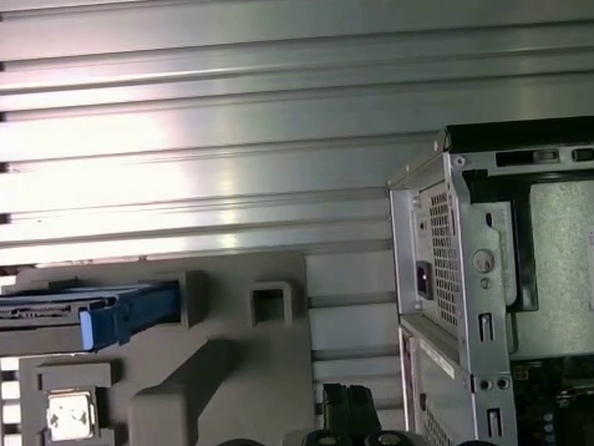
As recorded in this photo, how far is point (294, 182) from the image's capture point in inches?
14.76

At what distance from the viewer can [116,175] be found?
1.249 ft

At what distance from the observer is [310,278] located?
14.64 inches

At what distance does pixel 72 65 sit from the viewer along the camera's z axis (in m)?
0.39

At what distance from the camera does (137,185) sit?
0.38m

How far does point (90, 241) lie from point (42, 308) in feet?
0.54

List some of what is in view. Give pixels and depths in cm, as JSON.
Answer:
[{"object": "grey fixture", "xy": [227, 360], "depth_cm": 36.5}, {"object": "disk", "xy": [40, 319], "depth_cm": 22.2}]

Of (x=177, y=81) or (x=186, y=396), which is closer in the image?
(x=186, y=396)

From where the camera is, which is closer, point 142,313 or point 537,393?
point 142,313

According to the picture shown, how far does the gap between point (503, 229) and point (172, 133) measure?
26.5cm

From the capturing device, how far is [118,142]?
381 millimetres

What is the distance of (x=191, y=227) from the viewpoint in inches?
14.85

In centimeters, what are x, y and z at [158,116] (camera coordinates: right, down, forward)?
(-10.6, -8.2, 38.1)

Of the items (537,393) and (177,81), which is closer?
(537,393)

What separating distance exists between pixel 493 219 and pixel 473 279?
1.02 inches

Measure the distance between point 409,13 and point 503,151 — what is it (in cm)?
21.8

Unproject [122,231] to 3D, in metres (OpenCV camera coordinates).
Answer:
(-0.133, 0.006, 0.379)

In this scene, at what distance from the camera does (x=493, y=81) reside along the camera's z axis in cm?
37.2
